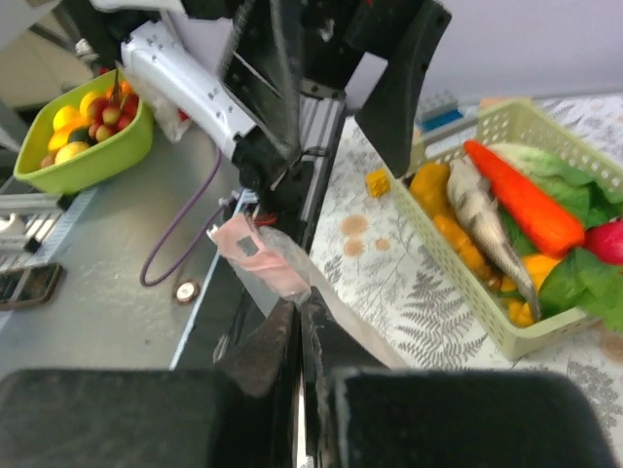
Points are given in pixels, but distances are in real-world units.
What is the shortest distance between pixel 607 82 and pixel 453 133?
349 millimetres

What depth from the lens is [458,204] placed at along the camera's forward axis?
46.1 cm

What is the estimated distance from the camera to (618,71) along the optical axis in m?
0.693

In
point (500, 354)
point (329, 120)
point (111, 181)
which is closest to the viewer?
point (500, 354)

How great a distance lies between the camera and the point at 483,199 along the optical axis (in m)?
0.437

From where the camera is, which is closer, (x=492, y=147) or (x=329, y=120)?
(x=492, y=147)

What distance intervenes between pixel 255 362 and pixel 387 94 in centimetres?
27.7

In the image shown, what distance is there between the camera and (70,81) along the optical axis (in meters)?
2.842

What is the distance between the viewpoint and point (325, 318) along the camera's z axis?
10.6cm

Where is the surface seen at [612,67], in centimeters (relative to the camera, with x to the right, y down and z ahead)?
(49.0, -27.0, 69.0)

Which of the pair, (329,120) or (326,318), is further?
(329,120)

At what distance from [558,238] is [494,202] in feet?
0.222

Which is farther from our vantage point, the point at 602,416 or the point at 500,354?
the point at 500,354

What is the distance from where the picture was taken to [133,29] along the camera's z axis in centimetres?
53.3

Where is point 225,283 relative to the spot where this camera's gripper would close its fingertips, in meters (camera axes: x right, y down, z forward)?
(-0.119, 0.049, 0.443)

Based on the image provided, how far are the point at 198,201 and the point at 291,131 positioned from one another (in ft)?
1.699

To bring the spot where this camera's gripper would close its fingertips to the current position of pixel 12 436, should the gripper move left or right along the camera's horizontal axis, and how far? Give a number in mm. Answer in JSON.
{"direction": "left", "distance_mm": 18}

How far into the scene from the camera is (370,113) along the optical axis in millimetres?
328

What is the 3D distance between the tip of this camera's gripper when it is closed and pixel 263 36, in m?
0.176

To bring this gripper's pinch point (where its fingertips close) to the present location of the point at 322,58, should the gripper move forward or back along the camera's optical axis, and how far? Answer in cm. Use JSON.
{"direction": "forward", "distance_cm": 16.3}

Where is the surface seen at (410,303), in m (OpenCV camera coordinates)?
(0.118, 0.084, 0.506)

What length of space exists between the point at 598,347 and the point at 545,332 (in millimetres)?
109

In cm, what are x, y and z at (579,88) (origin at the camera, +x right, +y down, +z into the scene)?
(43.9, -23.8, 69.2)

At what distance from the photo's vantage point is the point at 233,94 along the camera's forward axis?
0.269 metres

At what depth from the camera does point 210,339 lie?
53.8 centimetres

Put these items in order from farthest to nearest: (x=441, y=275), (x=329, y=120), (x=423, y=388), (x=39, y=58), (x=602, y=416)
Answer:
1. (x=39, y=58)
2. (x=329, y=120)
3. (x=441, y=275)
4. (x=602, y=416)
5. (x=423, y=388)

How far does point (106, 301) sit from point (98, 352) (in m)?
0.086
